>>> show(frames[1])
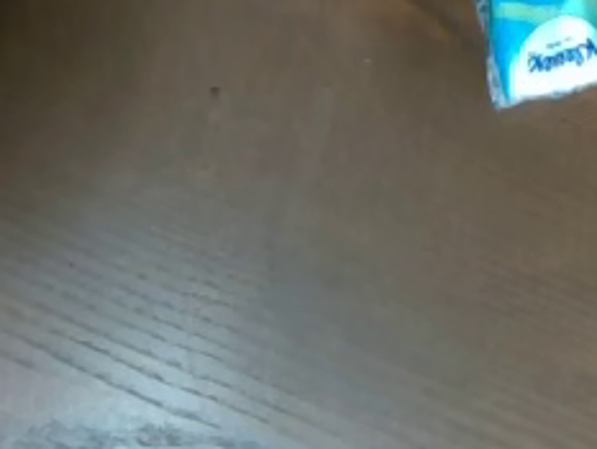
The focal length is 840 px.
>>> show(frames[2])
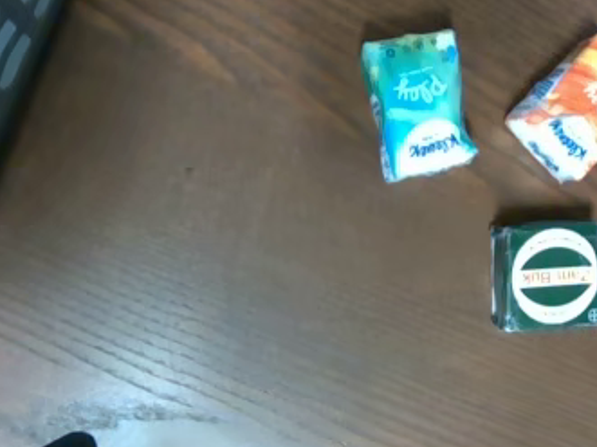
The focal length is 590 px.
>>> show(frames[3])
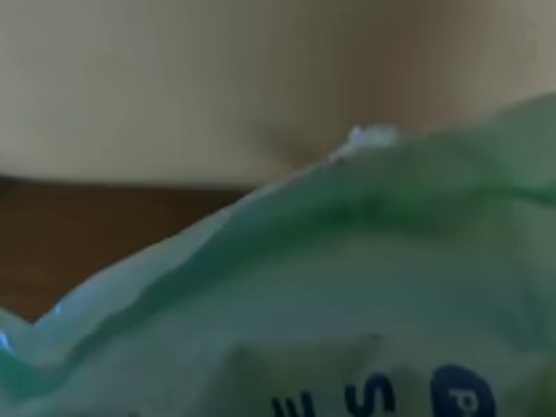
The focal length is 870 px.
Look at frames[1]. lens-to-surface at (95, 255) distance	347 mm
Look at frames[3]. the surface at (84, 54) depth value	245 mm
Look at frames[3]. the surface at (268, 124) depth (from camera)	249 mm
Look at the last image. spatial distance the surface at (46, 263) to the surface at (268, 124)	73 mm
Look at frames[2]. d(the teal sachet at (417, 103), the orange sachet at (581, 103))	97 mm
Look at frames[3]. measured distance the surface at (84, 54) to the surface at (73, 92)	11 mm
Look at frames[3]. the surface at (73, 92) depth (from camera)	249 mm
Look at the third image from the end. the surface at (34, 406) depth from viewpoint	352 mm
